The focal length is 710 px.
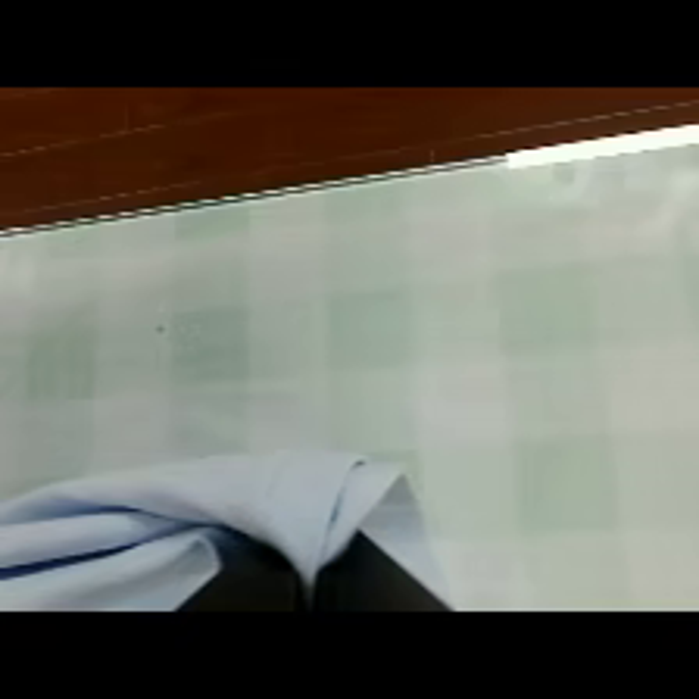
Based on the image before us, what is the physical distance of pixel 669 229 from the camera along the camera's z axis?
1.073 ft

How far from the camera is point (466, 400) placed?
324mm

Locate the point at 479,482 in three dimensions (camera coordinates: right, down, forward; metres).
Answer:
(0.077, 0.041, 0.314)

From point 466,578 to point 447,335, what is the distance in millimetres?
110

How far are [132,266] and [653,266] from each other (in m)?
0.253

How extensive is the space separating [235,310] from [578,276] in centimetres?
16.4

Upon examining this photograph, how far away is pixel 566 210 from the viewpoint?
339 mm

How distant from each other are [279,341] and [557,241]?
0.457ft

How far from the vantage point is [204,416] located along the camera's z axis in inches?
13.67

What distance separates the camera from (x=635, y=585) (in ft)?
0.956

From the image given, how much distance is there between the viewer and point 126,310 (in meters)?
0.369

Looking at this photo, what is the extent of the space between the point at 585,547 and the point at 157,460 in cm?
19.6

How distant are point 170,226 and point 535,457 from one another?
217mm

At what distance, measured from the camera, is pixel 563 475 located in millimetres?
308

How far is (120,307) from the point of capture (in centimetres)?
37.1

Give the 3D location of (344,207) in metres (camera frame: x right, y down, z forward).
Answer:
(0.021, -0.092, 0.361)

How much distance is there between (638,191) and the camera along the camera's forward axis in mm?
335

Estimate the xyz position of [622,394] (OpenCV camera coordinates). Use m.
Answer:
(0.139, 0.003, 0.312)
